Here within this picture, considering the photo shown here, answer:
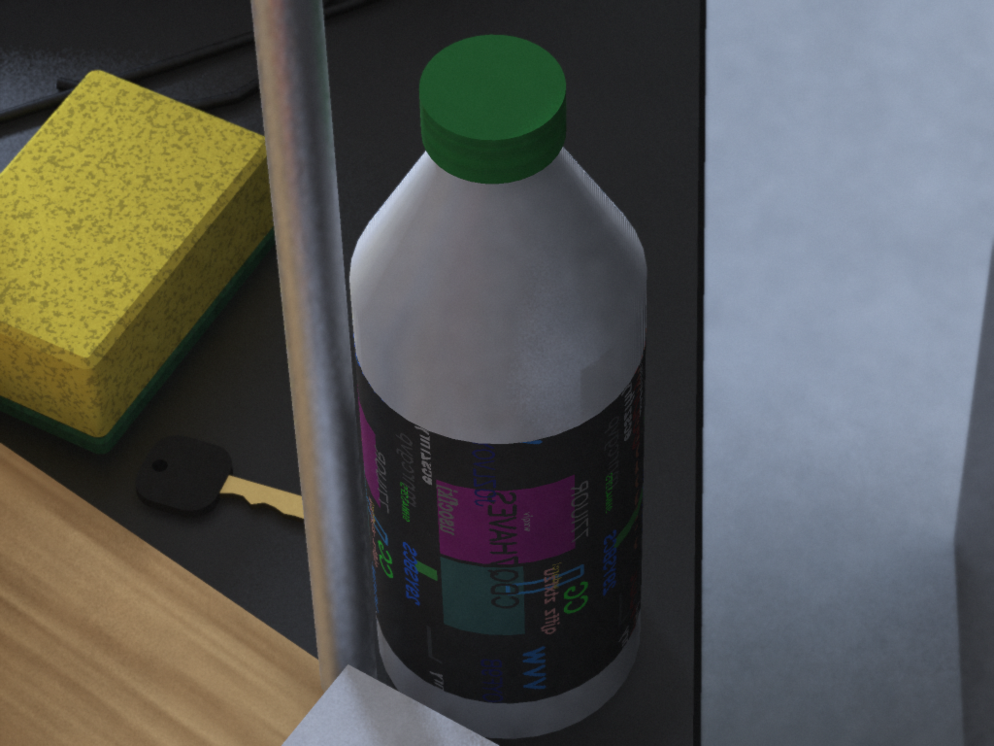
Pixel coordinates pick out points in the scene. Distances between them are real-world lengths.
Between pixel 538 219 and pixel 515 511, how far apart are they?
0.08 m

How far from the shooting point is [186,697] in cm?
83.6

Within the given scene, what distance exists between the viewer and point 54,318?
884mm

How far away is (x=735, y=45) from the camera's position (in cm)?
211.3

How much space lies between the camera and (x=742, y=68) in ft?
6.89

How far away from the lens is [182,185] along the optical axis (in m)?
0.91

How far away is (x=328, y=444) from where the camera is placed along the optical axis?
0.76 metres

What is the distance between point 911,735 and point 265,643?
0.99 metres

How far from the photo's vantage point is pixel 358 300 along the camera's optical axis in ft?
2.48

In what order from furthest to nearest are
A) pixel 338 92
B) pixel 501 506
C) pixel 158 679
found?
pixel 338 92 → pixel 158 679 → pixel 501 506

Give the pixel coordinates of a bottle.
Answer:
[502, 406]

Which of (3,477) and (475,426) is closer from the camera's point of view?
(475,426)

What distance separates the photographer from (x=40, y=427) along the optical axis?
2.977 feet

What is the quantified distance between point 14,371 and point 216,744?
4.87 inches

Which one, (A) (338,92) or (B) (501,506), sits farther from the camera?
(A) (338,92)

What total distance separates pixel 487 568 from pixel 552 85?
12.7 cm

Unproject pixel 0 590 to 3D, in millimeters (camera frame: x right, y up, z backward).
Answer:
(-121, -53, -857)

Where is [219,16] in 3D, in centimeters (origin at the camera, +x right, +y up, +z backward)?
(-7.9, 10.2, -100.4)
